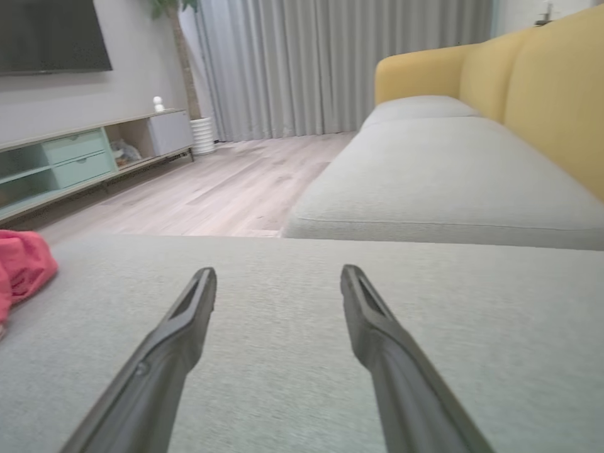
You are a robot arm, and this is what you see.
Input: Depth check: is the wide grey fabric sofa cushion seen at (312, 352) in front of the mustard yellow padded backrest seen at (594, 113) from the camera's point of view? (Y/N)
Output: Y.
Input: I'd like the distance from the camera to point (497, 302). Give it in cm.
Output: 26.3 centimeters.
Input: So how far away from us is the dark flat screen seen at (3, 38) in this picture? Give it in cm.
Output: 171.4 centimeters.
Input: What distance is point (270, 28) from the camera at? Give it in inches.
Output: 133.1 inches.
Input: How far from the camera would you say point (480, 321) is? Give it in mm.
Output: 242 millimeters.
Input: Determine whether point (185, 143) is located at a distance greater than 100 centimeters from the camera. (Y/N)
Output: Y.
